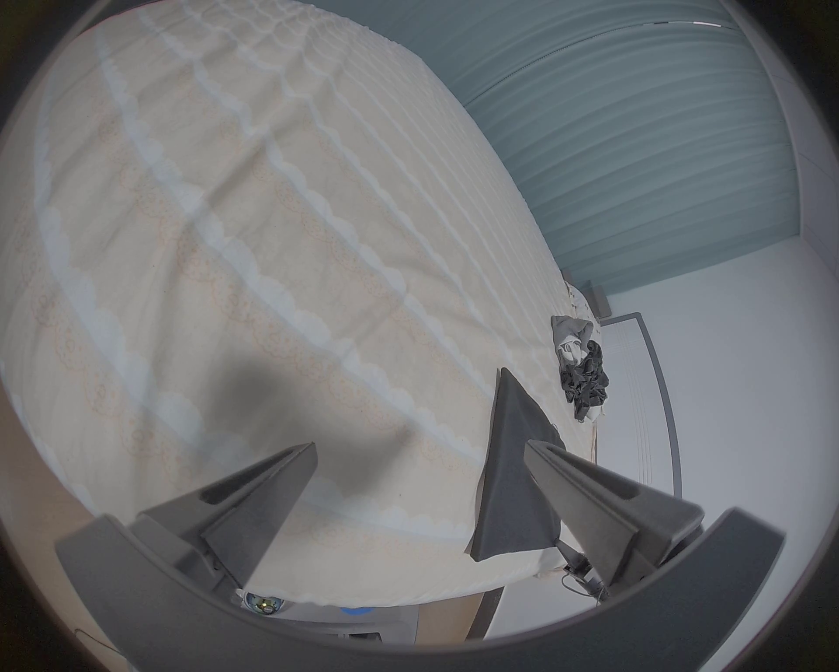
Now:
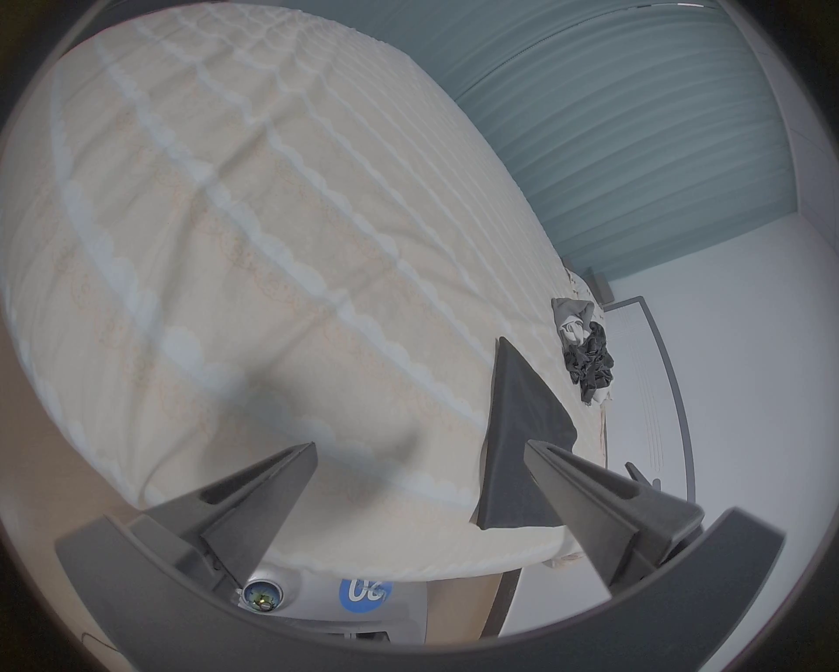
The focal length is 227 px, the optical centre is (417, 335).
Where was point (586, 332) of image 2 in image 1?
[584, 353]
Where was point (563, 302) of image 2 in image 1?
[563, 320]
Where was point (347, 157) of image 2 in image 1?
[354, 176]
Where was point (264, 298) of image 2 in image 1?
[264, 355]
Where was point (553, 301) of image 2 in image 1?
[553, 319]
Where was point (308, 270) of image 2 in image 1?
[310, 317]
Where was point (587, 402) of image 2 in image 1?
[580, 419]
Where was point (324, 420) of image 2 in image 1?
[330, 478]
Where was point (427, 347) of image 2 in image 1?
[431, 389]
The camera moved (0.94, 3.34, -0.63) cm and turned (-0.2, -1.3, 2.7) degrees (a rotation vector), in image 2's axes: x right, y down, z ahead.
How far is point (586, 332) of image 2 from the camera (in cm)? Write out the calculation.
In image 1: (584, 353)
Lens distortion: too large to triangulate
Depth by eye ≈ 55.6 cm
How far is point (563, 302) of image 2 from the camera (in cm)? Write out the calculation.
In image 1: (563, 320)
Lens distortion: too large to triangulate
Depth by eye ≈ 62.8 cm
